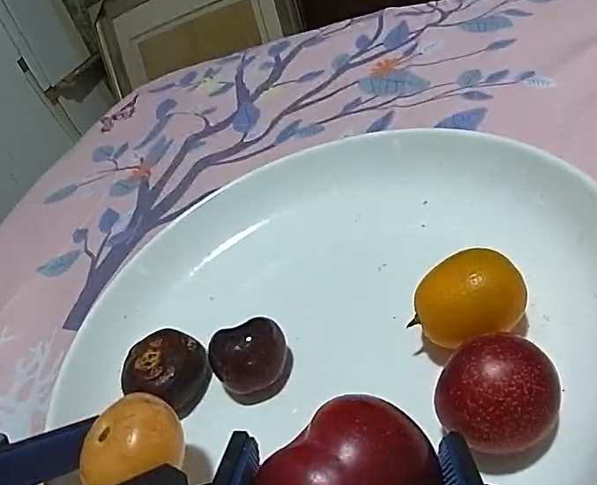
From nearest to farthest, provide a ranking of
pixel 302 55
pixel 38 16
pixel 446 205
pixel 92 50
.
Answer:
pixel 446 205 → pixel 302 55 → pixel 38 16 → pixel 92 50

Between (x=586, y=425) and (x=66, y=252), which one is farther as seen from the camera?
(x=66, y=252)

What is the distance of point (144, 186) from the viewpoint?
1.458 feet

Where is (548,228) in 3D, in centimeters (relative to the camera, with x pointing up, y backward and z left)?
(0.8, -21.2, -10.5)

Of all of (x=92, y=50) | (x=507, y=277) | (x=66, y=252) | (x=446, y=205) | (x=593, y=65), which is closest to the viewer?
(x=507, y=277)

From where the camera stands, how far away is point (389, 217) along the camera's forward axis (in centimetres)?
27.2

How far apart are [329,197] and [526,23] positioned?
0.859ft

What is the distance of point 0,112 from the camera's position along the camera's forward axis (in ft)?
4.32

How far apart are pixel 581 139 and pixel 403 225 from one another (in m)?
0.12

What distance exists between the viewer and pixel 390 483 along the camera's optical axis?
9.4 centimetres

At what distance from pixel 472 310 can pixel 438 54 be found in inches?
11.64

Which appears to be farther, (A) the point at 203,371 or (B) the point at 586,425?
(A) the point at 203,371

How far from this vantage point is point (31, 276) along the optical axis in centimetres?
41.2

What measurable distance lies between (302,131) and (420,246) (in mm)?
180

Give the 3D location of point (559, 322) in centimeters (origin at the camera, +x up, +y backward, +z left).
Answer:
(-2.8, -18.6, -9.8)

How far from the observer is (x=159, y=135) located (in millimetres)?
513

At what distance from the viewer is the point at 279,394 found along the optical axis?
220 millimetres

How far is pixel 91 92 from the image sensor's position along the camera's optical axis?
1.57 meters

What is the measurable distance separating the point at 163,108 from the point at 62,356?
32.7 centimetres

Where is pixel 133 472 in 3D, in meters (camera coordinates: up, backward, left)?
(-0.077, -0.168, 0.058)

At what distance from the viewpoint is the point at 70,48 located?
1.49 m

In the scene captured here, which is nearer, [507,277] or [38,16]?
[507,277]

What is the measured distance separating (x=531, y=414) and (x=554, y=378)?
0.51 inches
